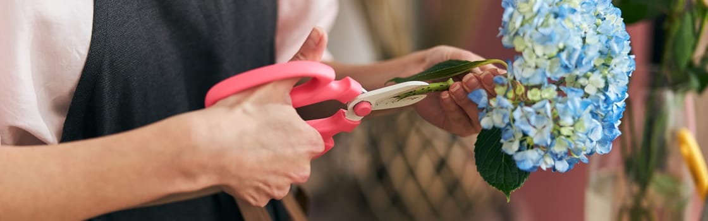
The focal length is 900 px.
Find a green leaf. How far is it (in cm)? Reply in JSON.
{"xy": [445, 70], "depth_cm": 75.5}
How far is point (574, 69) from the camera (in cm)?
64.3
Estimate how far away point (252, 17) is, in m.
0.92
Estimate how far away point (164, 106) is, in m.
0.86
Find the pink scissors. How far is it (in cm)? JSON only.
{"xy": [322, 93], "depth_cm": 68.8}
